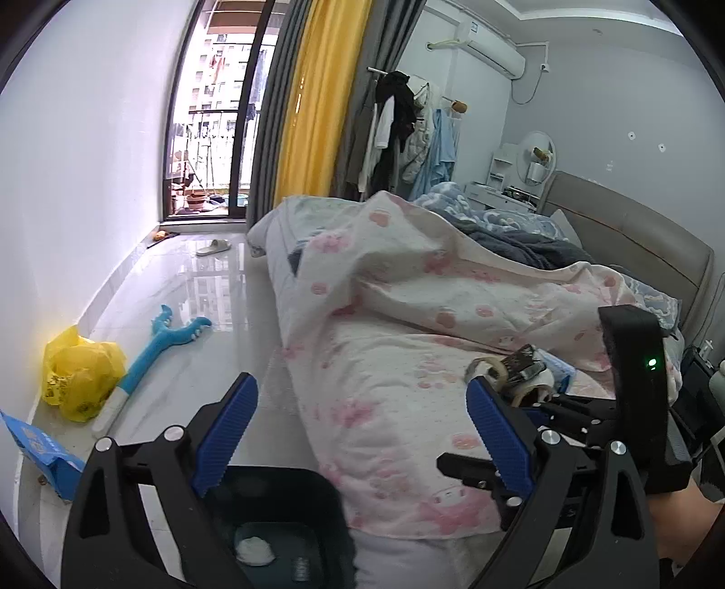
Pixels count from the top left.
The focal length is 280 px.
distance camera the dark bin at [290, 526]

About 45cm.

Along the viewing direction, how far away is the point at [191, 154]?

About 225cm.

What's the 3D distance the point at [191, 154] to the dark bin at [290, 526]?

About 316cm.

Nearer to camera: the point at [153, 231], or the point at [345, 239]?

The point at [345, 239].

